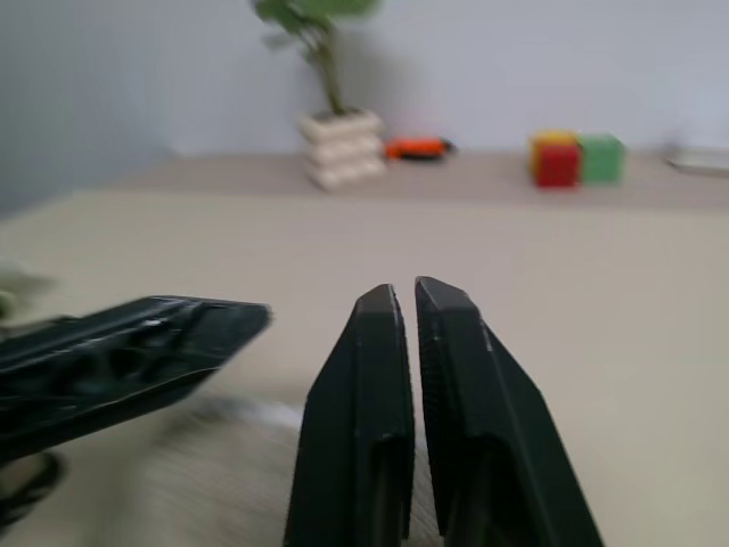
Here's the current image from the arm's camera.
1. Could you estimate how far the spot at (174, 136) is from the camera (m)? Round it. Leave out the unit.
0.79
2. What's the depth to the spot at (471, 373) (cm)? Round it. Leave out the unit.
6
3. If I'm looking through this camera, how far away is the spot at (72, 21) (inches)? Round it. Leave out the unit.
30
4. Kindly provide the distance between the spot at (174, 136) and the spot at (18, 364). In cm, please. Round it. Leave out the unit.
78
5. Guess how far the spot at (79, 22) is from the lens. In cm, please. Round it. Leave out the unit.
76
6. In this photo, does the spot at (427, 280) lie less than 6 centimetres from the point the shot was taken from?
no
